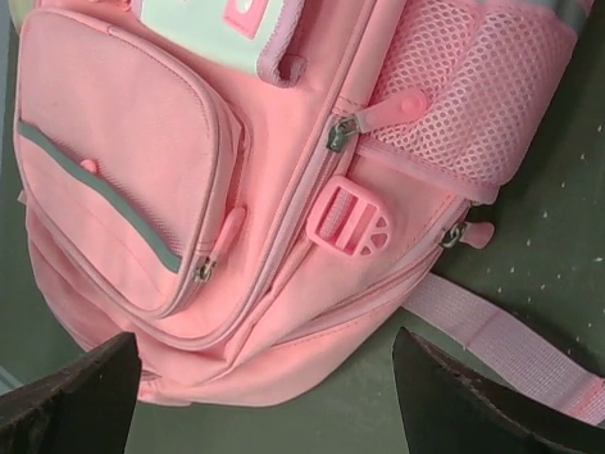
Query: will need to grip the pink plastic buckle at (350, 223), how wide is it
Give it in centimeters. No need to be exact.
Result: 4 centimeters
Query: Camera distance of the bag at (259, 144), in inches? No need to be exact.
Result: 10 inches
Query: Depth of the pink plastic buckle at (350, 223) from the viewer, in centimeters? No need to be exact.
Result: 23 centimeters
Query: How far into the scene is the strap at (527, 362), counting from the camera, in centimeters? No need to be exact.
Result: 23 centimeters
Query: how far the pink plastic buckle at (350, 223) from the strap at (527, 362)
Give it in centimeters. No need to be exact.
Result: 10 centimeters
